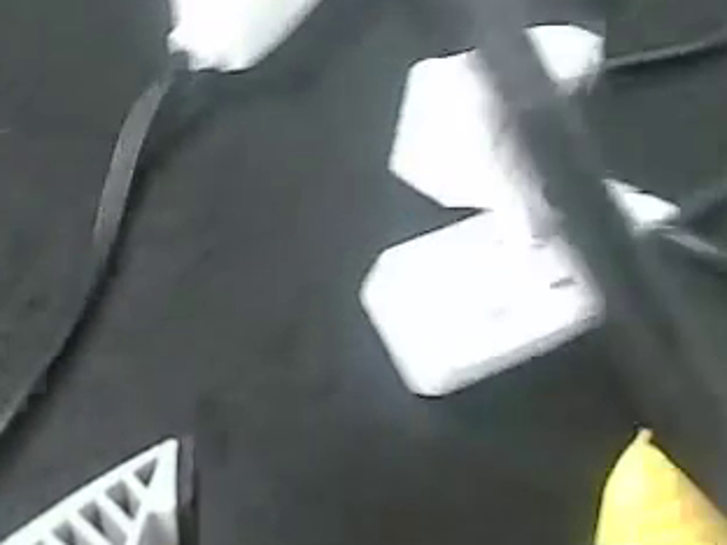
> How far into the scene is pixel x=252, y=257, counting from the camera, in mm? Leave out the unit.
244
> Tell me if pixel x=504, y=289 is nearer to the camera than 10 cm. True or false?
false
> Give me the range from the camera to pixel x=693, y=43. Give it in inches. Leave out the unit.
11.6
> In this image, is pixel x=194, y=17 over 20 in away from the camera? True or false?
false
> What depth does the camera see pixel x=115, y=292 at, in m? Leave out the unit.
0.234
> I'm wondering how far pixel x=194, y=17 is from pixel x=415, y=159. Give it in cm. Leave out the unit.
6.2
